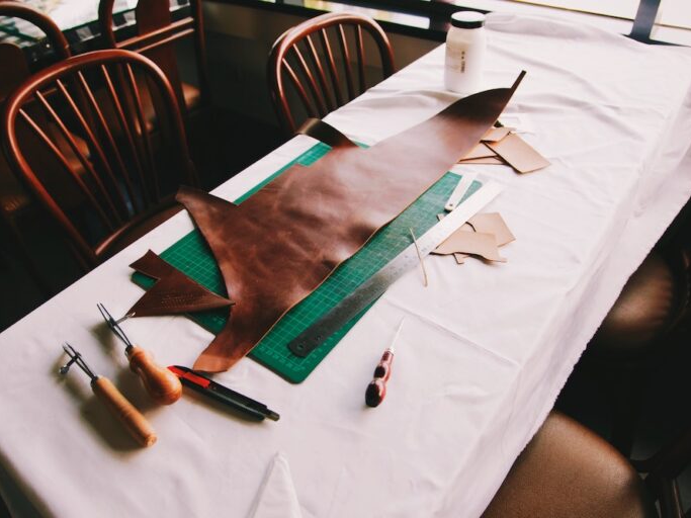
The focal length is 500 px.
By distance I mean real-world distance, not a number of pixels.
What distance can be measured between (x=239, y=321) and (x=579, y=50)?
1167mm

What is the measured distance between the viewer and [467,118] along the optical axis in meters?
1.07

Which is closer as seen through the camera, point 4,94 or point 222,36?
point 4,94

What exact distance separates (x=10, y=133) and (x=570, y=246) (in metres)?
1.03

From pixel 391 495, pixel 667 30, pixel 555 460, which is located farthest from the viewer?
pixel 667 30

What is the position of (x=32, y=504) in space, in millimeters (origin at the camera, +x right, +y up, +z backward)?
(-343, -269, -546)

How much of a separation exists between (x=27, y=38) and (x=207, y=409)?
167 cm

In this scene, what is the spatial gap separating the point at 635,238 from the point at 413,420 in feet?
2.30

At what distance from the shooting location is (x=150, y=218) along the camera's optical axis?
1.33 m

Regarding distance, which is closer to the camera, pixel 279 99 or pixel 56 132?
pixel 279 99

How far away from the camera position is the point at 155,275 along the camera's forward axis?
0.77m

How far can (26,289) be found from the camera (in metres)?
1.83

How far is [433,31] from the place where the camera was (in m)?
1.78

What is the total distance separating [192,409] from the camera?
605 mm

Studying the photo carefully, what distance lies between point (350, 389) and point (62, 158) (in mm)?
845

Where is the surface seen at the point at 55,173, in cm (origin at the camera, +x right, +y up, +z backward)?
(-86, 25, -147)

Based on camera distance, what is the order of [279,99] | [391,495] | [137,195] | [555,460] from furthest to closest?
1. [137,195]
2. [279,99]
3. [555,460]
4. [391,495]

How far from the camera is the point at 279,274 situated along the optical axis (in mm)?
758

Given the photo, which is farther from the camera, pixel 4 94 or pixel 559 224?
pixel 4 94

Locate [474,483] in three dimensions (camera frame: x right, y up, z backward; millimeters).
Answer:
(152, -263, -591)

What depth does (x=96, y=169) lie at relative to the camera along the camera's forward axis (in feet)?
5.65

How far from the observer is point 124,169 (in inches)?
49.4

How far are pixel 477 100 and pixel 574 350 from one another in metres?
0.59
